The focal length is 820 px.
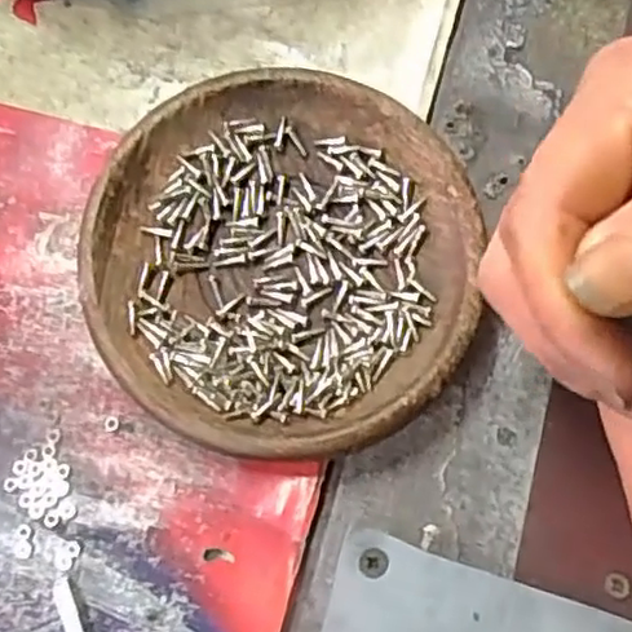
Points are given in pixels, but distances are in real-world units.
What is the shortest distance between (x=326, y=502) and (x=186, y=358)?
2.24 inches

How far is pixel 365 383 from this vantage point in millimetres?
230

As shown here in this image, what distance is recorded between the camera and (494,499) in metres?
0.233

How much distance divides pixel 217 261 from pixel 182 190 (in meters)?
0.024

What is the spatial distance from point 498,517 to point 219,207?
12.2cm

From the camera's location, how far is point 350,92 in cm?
24.6

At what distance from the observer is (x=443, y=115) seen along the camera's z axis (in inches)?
10.39

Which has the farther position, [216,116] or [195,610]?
[216,116]

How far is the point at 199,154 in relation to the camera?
252mm

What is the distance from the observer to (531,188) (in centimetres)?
17.6

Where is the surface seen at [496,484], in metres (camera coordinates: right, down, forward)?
(0.052, 0.048, 0.234)

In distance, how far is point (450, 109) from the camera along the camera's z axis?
263 mm

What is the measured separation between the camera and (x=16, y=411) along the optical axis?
245 millimetres

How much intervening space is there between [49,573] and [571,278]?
0.163m

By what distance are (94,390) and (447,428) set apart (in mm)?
104

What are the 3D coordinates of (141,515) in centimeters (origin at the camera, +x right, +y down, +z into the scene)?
(-4.9, 5.6, 23.4)

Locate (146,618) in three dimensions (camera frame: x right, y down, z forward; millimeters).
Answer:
(-46, 83, 228)

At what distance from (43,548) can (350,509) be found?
0.285 ft

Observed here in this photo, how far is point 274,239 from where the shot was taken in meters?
0.248
